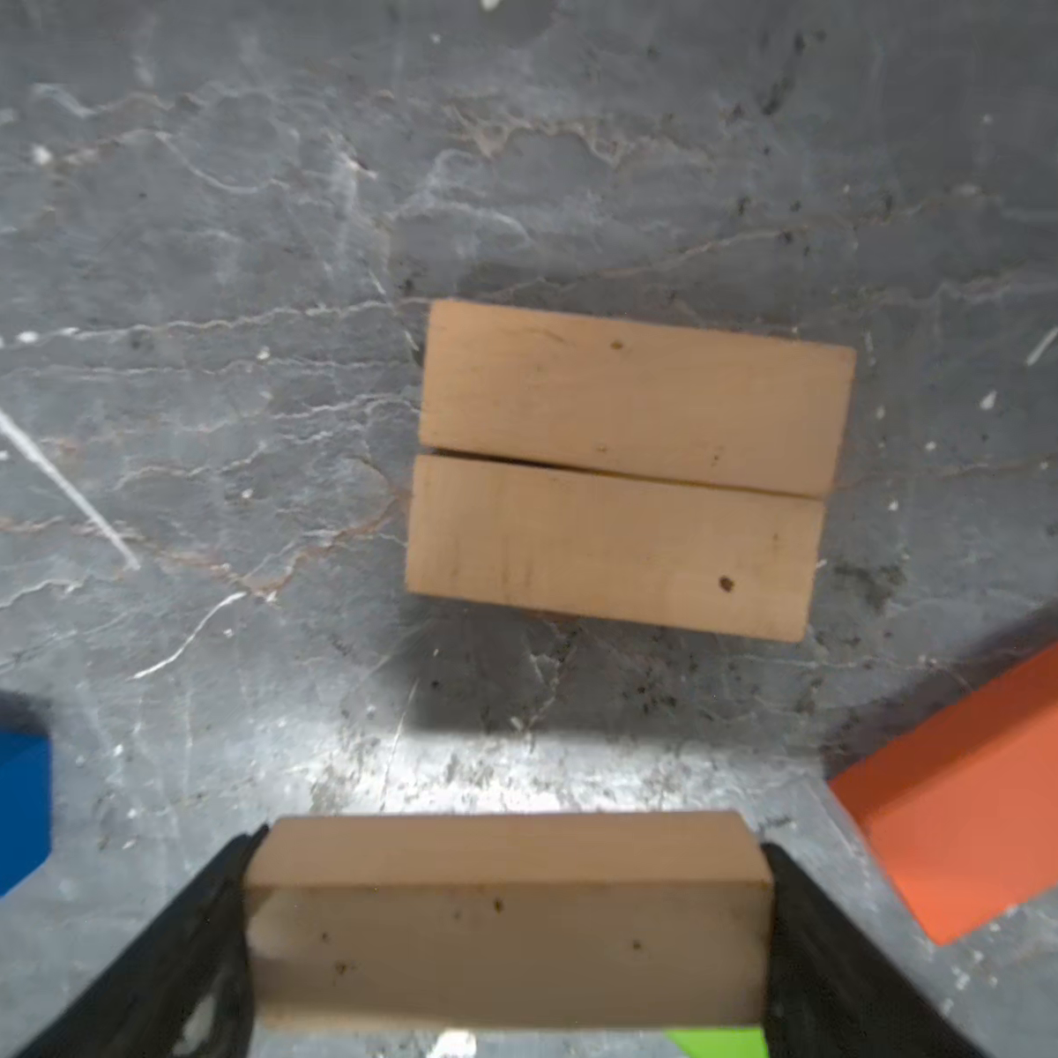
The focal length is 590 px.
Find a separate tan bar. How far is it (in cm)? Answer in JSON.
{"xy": [545, 387], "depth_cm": 10.6}
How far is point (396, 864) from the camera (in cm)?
8.8
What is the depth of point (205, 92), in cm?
11.8
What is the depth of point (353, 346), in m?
0.12
